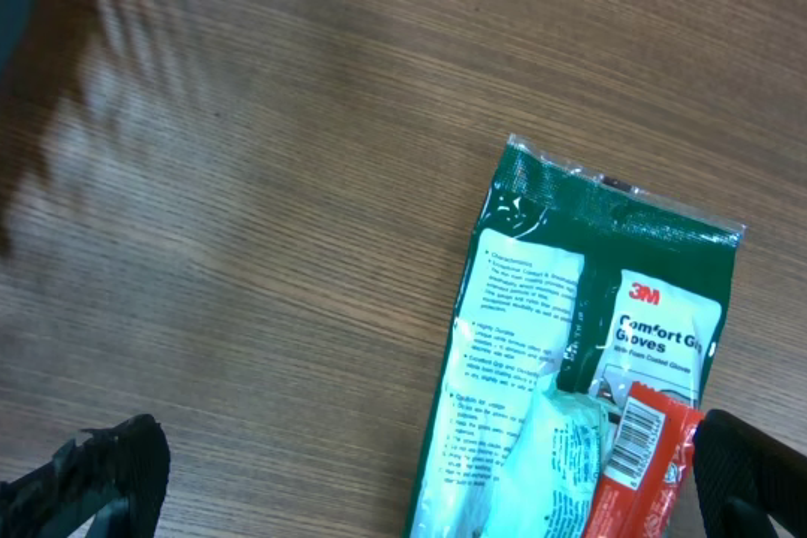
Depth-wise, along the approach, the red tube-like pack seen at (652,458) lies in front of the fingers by 6.6 centimetres.
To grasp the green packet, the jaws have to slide right.
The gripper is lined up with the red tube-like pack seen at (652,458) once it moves 8.3 centimetres right and 7.6 centimetres down.
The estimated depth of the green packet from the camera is 23.0 centimetres.
